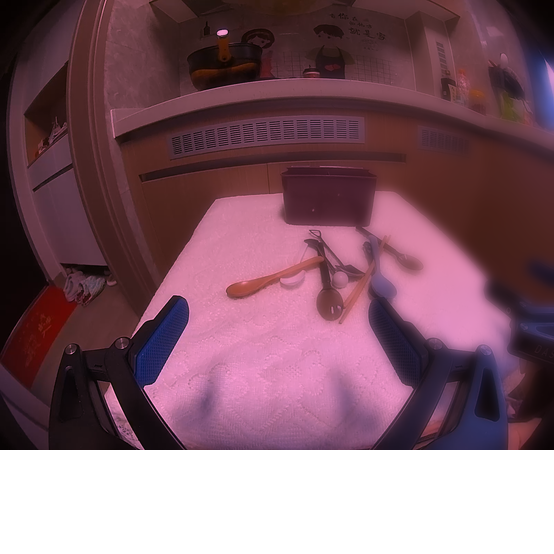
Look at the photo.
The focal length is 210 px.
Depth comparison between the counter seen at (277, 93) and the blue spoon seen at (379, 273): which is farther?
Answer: the counter
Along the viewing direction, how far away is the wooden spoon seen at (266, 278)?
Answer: approximately 28.4 cm
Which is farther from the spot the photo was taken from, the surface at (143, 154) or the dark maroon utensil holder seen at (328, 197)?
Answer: the surface at (143, 154)
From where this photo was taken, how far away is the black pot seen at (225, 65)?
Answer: approximately 56.1 cm
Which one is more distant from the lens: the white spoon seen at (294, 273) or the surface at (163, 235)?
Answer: the surface at (163, 235)
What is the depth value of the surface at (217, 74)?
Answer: approximately 58.6 cm
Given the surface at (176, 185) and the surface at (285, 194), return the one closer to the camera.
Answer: the surface at (285, 194)
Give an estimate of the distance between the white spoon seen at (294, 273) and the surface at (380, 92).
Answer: approximately 54.5 cm
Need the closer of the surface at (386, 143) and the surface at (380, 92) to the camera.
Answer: the surface at (380, 92)
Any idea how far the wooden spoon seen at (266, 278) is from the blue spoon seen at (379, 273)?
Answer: approximately 15.9 cm
